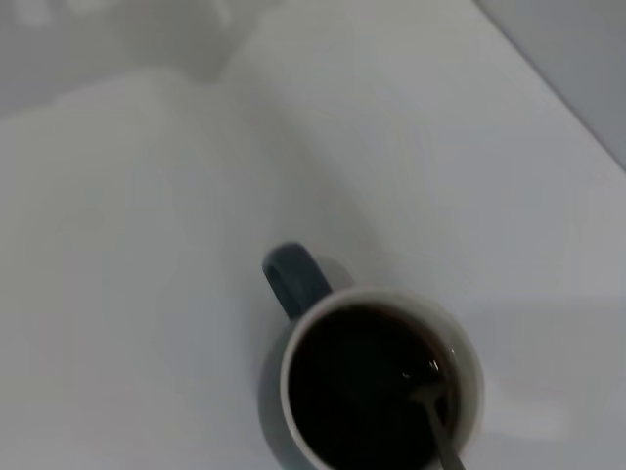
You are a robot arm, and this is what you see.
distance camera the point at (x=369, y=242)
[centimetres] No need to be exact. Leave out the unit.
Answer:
33
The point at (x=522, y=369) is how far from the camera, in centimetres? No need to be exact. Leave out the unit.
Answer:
32
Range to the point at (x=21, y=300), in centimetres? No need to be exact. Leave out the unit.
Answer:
30
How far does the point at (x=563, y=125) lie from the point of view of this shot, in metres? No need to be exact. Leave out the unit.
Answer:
0.38
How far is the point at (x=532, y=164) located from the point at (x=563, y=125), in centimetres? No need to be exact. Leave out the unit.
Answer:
4
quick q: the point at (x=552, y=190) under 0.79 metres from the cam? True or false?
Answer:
true
